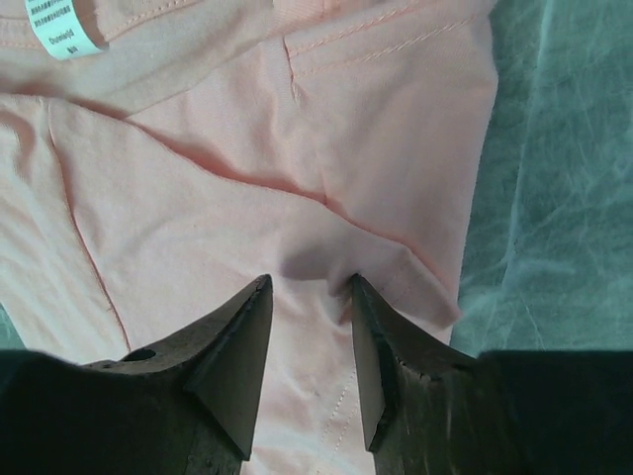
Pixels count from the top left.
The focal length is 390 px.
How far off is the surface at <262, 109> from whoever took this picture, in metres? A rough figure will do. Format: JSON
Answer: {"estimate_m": 0.14}
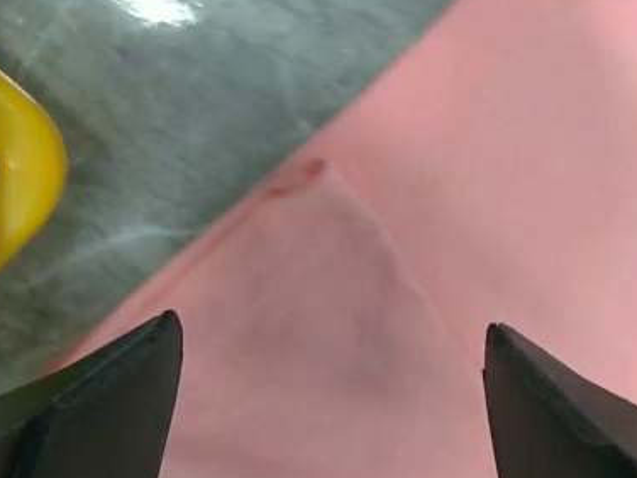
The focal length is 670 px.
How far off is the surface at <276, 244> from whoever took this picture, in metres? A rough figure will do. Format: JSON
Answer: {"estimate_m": 0.22}
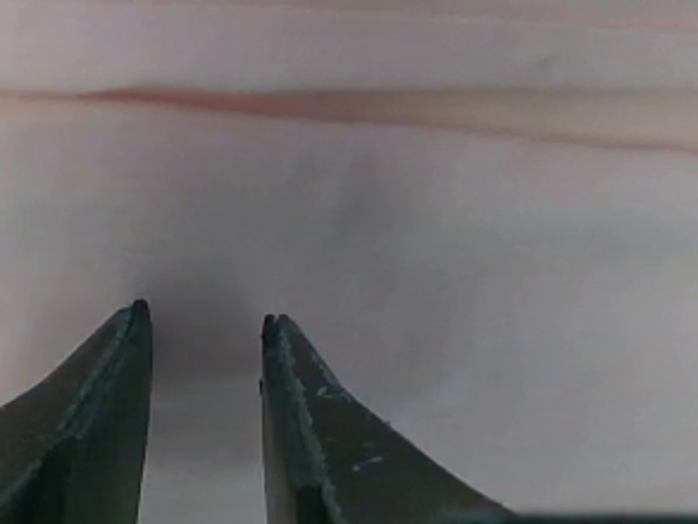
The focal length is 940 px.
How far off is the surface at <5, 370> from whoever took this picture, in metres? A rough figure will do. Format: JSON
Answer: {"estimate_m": 0.15}
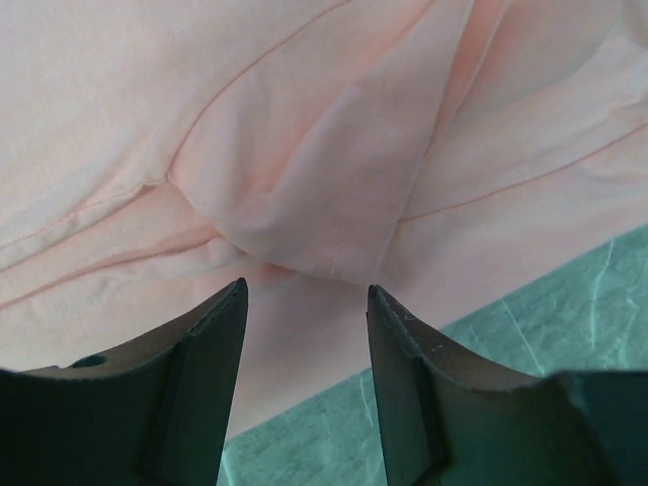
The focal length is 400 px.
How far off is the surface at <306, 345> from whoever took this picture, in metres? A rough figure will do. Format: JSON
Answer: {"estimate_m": 0.19}
